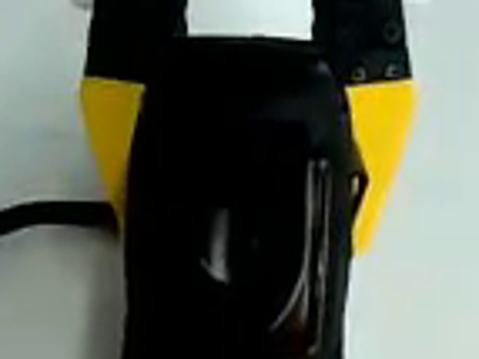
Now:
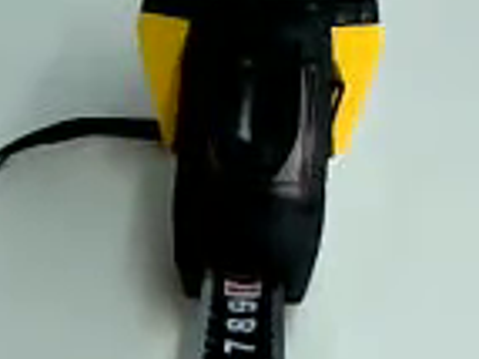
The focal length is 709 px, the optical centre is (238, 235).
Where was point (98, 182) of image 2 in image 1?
[47, 289]
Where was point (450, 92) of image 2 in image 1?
out of view
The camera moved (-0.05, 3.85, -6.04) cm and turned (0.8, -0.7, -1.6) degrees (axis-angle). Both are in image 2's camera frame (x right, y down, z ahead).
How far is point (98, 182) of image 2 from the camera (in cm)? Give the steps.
In image 1: (47, 289)
Lens distortion: small
Without the rotation = (47, 289) rotated by (-0.8, 0.7, 1.6) degrees = (54, 294)
Disparity in y = 294 − 182 = 112 px
Pixels from centre = 294 − 235 = 59 px
Depth = (focal length × move down − pixels from centre × move ahead) ÷ disparity = (709 × 3.85 − 59 × (-6.04)) ÷ 112 = (2729.65 − (-356.36)) ÷ 112 = 3086.01 ÷ 112 = 27.6 cm
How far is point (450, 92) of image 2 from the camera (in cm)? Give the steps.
In image 1: out of view, so can't triangulate
Estimated depth ≈ 36.8 cm
